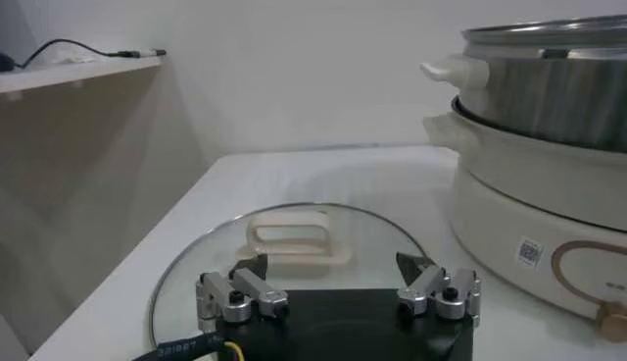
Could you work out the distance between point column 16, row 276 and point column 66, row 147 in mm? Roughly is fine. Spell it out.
five hundred millimetres

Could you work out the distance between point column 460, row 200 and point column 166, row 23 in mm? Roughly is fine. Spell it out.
six hundred eleven millimetres

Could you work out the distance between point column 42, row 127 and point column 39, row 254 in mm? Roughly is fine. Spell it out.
three hundred ninety-five millimetres

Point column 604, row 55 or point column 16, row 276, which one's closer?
point column 604, row 55

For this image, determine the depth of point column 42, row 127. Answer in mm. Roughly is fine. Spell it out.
seven hundred twenty millimetres

